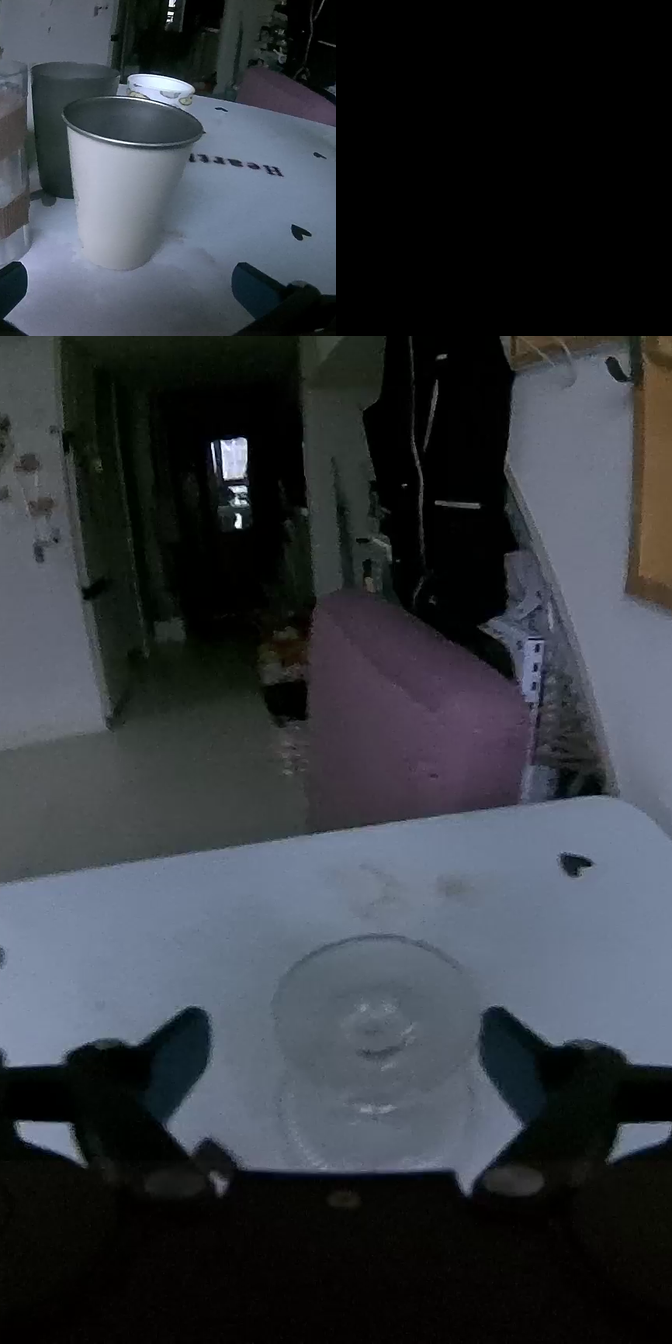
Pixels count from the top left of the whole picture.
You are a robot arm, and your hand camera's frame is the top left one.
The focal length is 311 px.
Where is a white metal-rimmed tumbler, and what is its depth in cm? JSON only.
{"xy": [130, 189], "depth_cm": 16.1}
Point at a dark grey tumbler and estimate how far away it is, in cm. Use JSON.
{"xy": [51, 128], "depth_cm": 23.0}
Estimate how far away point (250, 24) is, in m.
2.17
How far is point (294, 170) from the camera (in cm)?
38.7
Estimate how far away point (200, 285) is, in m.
0.20
